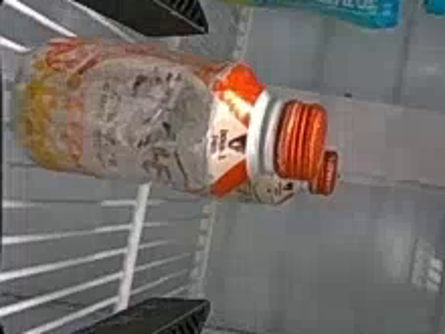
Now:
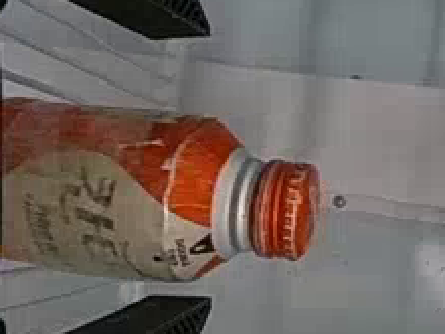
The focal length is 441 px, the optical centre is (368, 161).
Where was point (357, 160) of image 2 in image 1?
[347, 149]
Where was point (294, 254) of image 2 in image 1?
[328, 192]
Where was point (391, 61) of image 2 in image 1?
[370, 87]
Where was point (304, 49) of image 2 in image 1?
[315, 76]
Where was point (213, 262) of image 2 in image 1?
[288, 195]
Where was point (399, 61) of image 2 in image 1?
[375, 87]
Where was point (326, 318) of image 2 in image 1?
[325, 246]
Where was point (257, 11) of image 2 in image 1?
[285, 49]
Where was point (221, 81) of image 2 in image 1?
hidden
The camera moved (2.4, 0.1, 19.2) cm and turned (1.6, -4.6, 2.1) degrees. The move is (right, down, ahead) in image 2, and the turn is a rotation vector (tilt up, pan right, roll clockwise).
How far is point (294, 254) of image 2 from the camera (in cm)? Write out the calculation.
In image 1: (328, 192)
Lens distortion: small
Without the rotation = (328, 192) rotated by (-1.6, 4.6, -2.1) degrees = (365, 205)
Shift in x = 365 - 294 = 71 px
Pixels from centre = 365 - 368 = -3 px
Depth = (focal length * move right - pixels from centre * move ahead) / shift = (441 * 2.4 - (-3) * 19.2) / 71 = (1058.4 - (-57.6)) / 71 = 1116 / 71 = 15.7 cm
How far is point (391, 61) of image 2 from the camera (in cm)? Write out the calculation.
In image 1: (370, 87)
Lens distortion: small
Without the rotation = (370, 87) rotated by (-1.6, 4.6, -2.1) degrees = (403, 99)
Shift in y = 99 - 61 = 38 px
Pixels from centre = 99 - 161 = -62 px
Depth = (focal length * move down - pixels from centre * move ahead) / shift = (441 * 0.1 - (-62) * 19.2) / 38 = (44.1 - (-1190.4)) / 38 = 1234.5 / 38 = 32.5 cm
